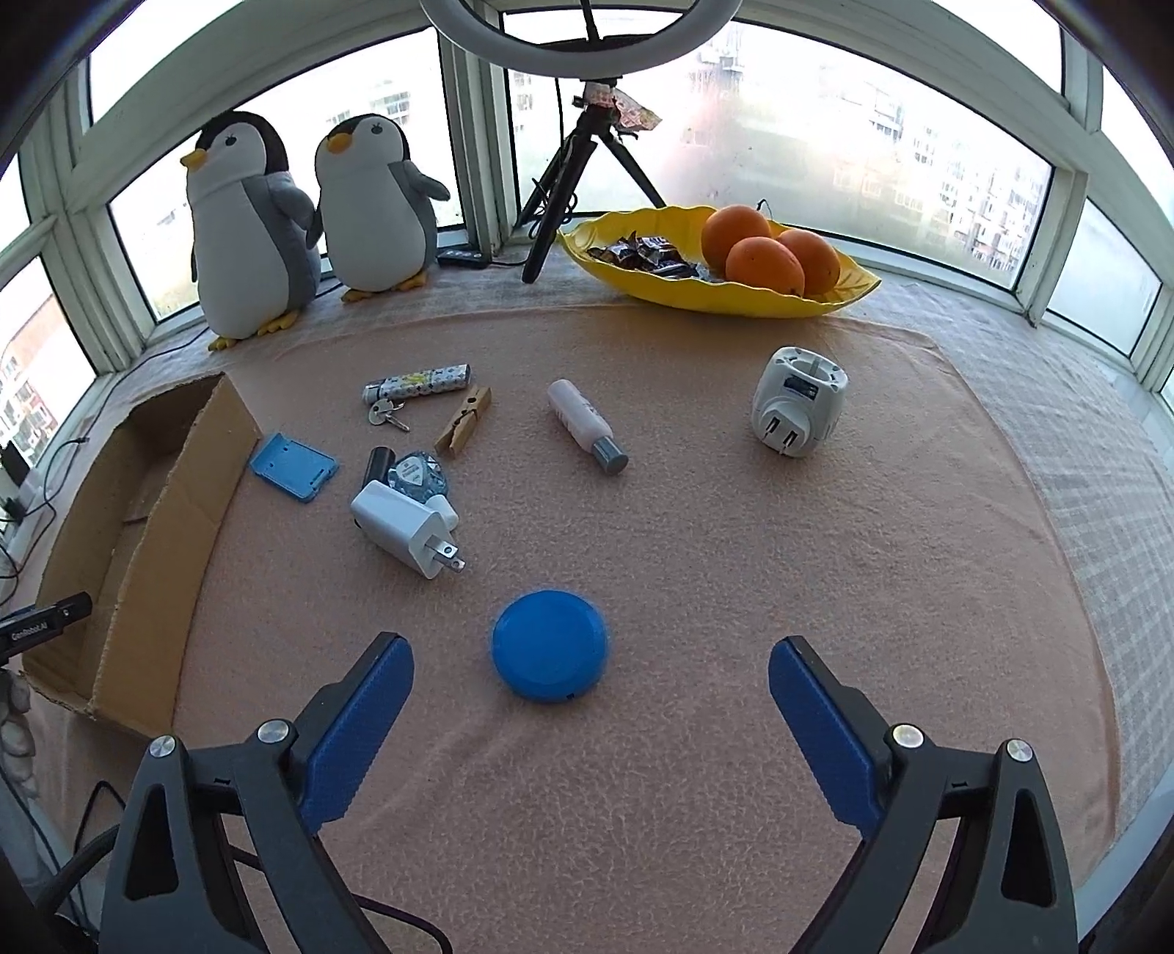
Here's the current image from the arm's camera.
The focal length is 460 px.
To reach the horizontal middle of the picture, the white plug adapter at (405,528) must slide right.
Pushing the blue round lid to the clothespin moves it, in depth from the camera, farther
In this shot, the vertical image direction of the clothespin with respect to the blue round lid is up.
camera-frame move from the white plug adapter at (405,528) to the blue round lid at (548,647): 66 millimetres right, 49 millimetres down and 12 millimetres back
